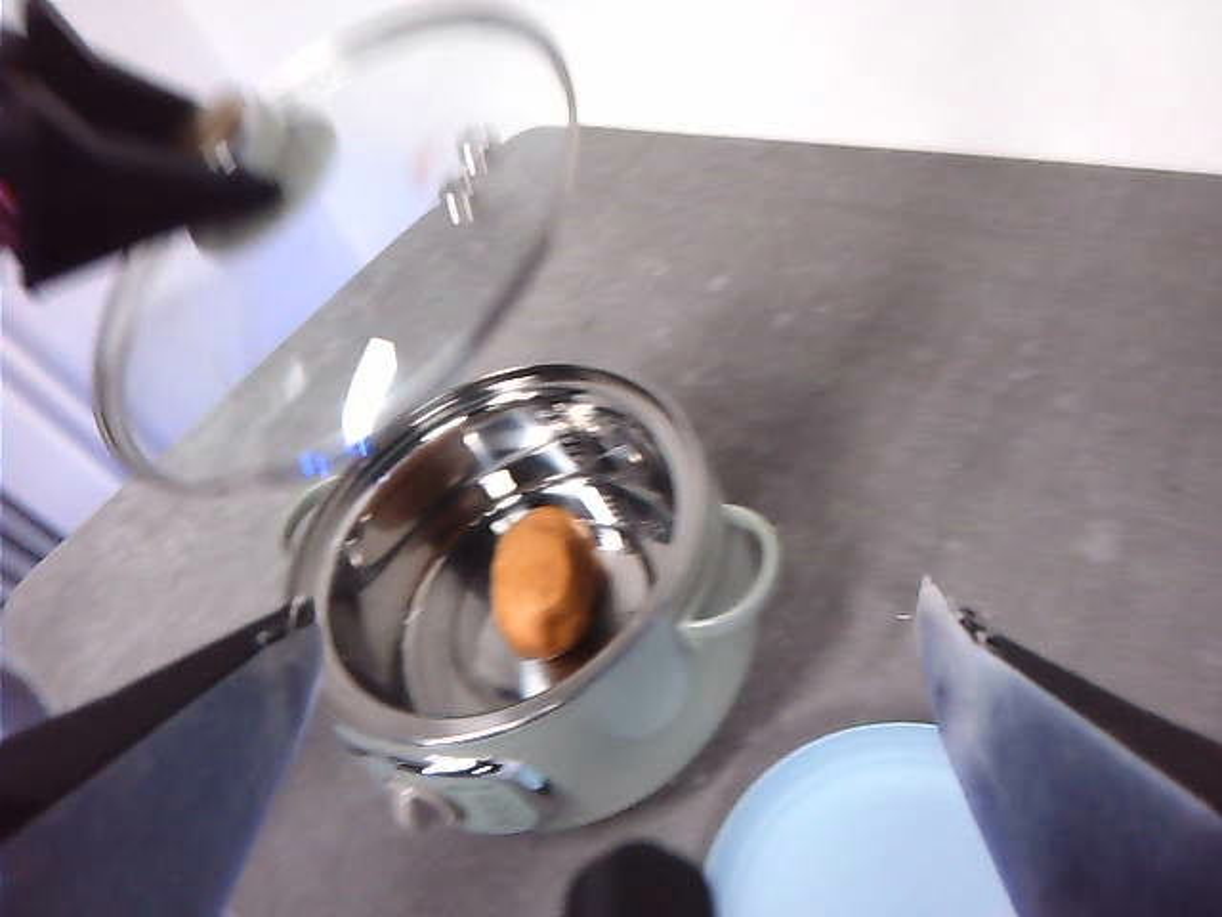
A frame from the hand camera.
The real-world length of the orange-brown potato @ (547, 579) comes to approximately 3.4 inches.
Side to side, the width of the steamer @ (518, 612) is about 8.4 inches.
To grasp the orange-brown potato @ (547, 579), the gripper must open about 2.4 inches.
